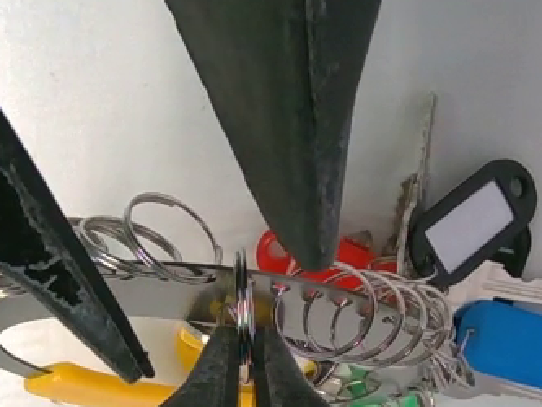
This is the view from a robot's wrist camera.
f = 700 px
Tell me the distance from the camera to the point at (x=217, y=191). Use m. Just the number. 0.210
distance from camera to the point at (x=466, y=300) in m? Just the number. 0.202
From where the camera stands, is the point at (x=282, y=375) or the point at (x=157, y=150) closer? point at (x=282, y=375)
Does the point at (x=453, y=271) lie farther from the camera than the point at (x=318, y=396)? yes
